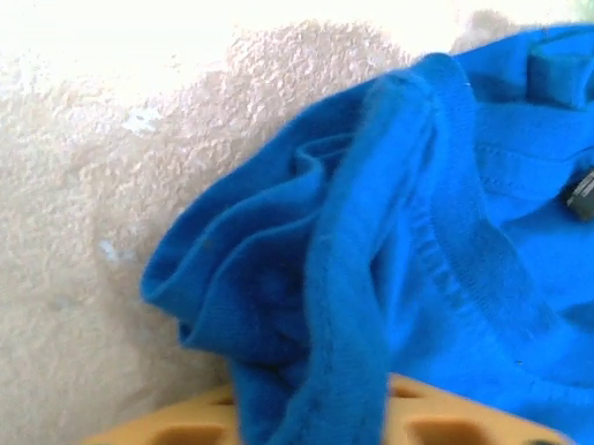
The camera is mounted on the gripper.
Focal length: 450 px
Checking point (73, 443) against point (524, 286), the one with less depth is point (73, 443).
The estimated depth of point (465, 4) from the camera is 0.13 metres.
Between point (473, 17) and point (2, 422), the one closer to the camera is point (2, 422).
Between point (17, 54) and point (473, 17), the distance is 0.12 metres.
